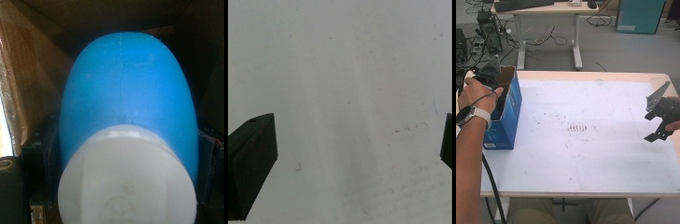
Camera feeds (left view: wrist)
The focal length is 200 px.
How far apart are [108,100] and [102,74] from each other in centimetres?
1.1

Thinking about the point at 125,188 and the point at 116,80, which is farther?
the point at 116,80

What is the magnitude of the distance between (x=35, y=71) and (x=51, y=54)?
0.03 m

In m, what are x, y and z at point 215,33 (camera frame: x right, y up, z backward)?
(0.054, 0.041, -0.109)

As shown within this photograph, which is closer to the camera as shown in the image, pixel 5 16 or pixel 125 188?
pixel 125 188

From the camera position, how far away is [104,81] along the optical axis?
0.07 m

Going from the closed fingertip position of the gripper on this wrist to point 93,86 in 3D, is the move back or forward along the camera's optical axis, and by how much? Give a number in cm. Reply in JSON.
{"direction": "back", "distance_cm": 4.0}

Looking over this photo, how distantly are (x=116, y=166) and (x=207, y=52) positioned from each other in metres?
0.10

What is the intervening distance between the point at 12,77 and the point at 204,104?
0.10 meters

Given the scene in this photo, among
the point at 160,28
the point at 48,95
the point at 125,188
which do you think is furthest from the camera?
the point at 160,28

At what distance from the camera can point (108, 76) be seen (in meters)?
0.07

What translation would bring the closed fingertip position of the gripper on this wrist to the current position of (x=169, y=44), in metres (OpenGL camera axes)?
(0.056, 0.077, -0.098)

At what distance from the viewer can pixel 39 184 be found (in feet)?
0.23

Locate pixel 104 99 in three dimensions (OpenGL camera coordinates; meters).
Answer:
(-0.003, 0.004, -0.071)

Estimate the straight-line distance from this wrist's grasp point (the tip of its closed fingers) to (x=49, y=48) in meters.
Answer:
0.06

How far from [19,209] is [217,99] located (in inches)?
3.66

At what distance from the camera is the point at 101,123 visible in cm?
6.9

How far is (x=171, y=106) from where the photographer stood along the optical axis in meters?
0.07

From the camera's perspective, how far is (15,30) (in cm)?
8.7

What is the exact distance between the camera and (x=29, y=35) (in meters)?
0.10

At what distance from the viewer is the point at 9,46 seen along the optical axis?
81 mm

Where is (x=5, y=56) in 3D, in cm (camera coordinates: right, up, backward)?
(-4.3, 2.2, -7.8)

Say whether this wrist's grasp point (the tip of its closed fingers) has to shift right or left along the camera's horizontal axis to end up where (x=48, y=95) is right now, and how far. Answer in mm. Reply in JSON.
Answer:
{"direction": "left", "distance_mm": 33}

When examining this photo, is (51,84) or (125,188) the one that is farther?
(51,84)

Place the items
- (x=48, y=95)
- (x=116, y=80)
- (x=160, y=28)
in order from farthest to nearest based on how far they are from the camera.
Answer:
(x=160, y=28), (x=48, y=95), (x=116, y=80)

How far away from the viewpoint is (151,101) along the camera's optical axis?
7.2 centimetres

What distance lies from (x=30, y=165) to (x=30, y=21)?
73 millimetres
